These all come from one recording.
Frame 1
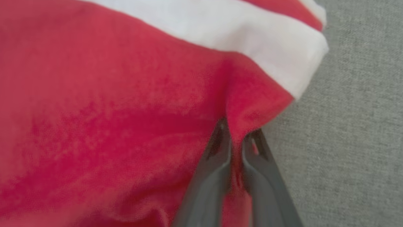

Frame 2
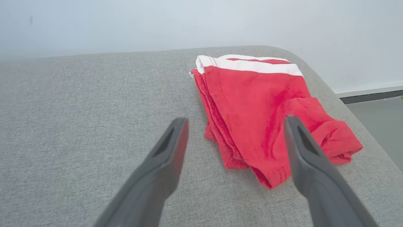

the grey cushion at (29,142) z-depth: 0.252 m
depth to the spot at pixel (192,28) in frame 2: 0.532 m
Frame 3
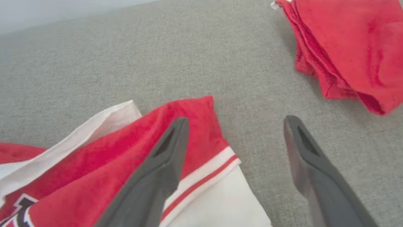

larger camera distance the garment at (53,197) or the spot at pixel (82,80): the spot at pixel (82,80)
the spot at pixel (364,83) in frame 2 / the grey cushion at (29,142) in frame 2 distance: 0.855 m
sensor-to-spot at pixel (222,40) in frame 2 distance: 0.556 m
